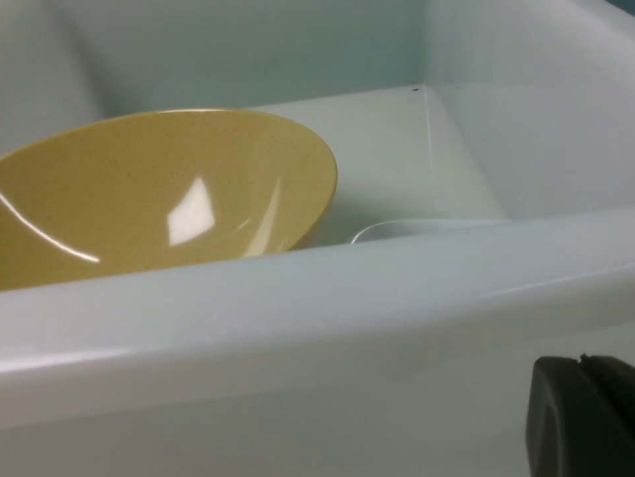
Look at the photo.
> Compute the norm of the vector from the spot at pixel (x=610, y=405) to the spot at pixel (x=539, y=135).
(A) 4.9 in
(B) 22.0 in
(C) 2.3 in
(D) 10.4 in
(D)
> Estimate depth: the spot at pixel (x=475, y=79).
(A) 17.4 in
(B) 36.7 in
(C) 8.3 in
(A)
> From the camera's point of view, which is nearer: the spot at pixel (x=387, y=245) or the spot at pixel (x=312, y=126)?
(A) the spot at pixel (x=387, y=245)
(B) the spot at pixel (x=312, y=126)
(A)
